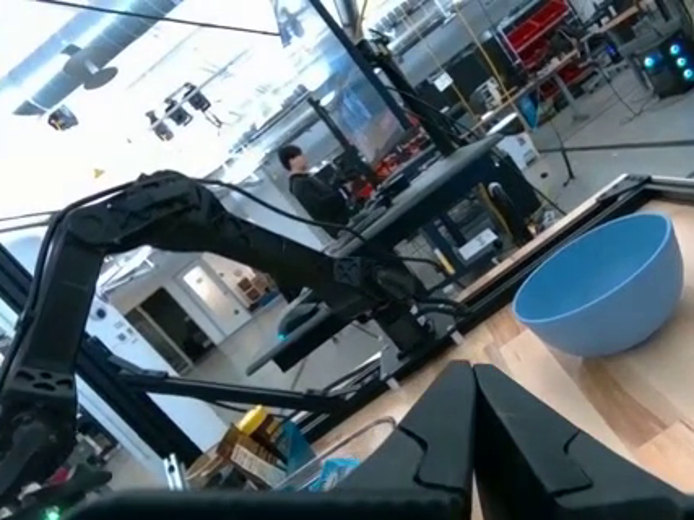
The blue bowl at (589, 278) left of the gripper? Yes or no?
No.

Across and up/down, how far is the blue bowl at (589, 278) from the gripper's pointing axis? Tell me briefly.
You'd move 14.9 centimeters right and 11.0 centimeters down.

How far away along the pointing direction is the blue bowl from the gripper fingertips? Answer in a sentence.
Projected onto the approach axis, the distance from the fingertips to the blue bowl comes to 39.2 centimeters.

